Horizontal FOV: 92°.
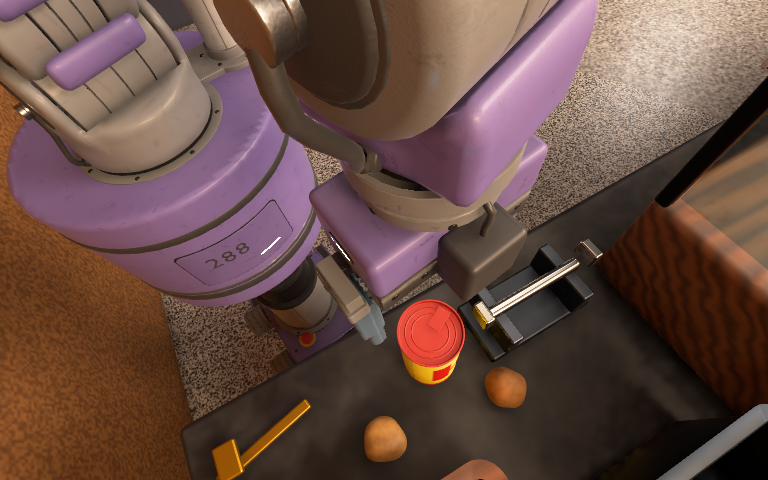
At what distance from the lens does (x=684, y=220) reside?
1.194 feet

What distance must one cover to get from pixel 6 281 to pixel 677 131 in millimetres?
2536

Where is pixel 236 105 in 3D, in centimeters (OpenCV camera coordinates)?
(-18.2, -16.6, 46.0)

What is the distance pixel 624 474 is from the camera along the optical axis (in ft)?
1.192

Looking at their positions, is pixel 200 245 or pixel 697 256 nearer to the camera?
pixel 697 256

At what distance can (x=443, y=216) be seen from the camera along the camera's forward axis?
127 mm

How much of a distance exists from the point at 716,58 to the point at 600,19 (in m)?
0.634

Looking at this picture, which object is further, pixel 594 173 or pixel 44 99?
pixel 594 173

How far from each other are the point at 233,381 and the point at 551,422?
1.290 metres

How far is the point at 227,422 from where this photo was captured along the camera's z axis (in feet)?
1.533

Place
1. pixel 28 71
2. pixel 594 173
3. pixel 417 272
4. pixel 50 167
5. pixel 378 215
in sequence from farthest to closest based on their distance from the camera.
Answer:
pixel 594 173, pixel 50 167, pixel 28 71, pixel 417 272, pixel 378 215

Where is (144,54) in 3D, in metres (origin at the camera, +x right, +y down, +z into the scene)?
(-0.237, -0.184, 0.370)

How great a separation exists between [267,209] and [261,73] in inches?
17.53

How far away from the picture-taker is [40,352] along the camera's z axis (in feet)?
2.944

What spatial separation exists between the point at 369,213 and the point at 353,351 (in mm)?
380

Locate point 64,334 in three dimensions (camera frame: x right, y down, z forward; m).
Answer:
(-0.853, 0.252, 0.996)

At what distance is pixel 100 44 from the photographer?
33.1 cm

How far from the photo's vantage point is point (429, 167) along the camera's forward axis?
0.100 metres

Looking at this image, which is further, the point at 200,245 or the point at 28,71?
the point at 200,245

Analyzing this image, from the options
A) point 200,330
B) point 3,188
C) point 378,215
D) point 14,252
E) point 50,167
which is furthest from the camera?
point 200,330

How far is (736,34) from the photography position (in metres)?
2.035

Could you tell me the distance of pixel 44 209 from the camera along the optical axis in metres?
0.409

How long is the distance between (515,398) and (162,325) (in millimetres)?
1512
